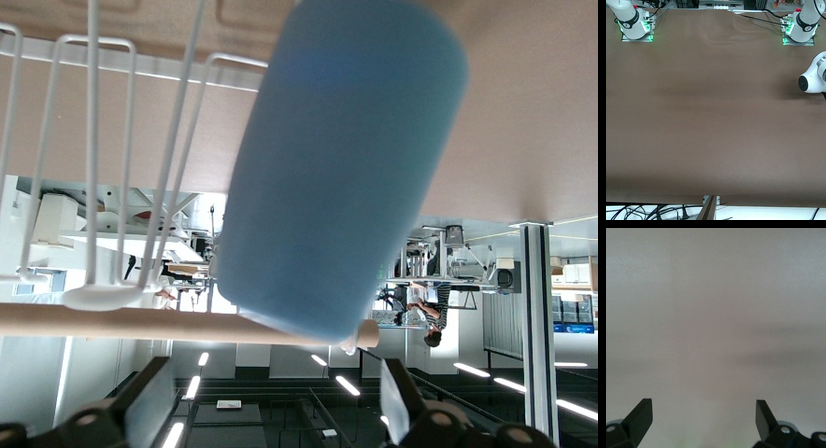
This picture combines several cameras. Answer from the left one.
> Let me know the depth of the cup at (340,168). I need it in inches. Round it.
5 inches
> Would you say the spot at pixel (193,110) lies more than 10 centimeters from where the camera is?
Yes
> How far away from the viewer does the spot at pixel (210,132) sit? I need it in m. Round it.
0.35 meters
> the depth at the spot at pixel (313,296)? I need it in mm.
135 millimeters
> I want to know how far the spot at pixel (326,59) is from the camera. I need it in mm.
134 millimeters
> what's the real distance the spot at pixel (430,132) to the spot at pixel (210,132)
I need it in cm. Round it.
26 centimeters
